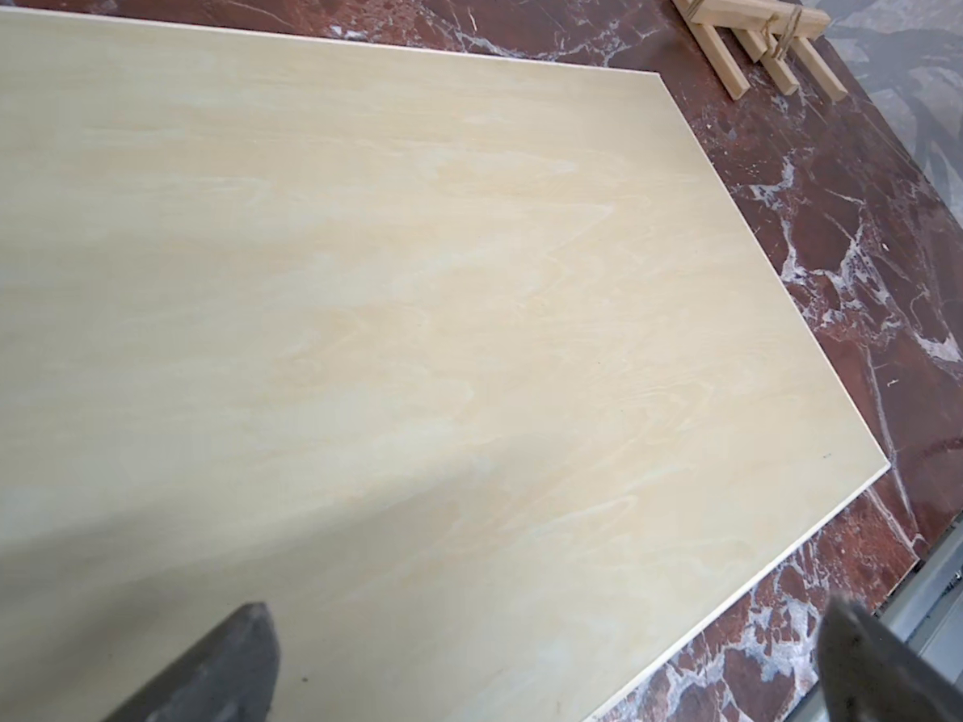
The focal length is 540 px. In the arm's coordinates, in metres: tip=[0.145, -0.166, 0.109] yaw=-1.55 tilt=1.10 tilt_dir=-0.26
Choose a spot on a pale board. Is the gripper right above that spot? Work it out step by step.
Pale board: pixel (334, 329)
Spot straight below the gripper: (393, 655)
Error right in the image ≈ -0.037 m
Error up in the image ≈ 0.099 m
Image right, in the arm's axes = (cos(yaw), sin(yaw)) = (cos(-1.55), sin(-1.55)) = (0.021, -1.000)
Image up, in the arm's axes = (-sin(yaw), cos(yaw)) = (1.000, 0.021)
Move = error right × image right + error up × image up = -0.037 × (0.021, -1.000) + 0.099 × (1.000, 0.021) = (0.098, 0.039) m
Goal = tip + move = (0.145, -0.166) + (0.098, 0.039) = (0.243, -0.127) m
Distance to move = √(0.098² + 0.039²) = 0.105 m
Lined up (within 0.02 m)? 0.105 ≥ 0.02, so no
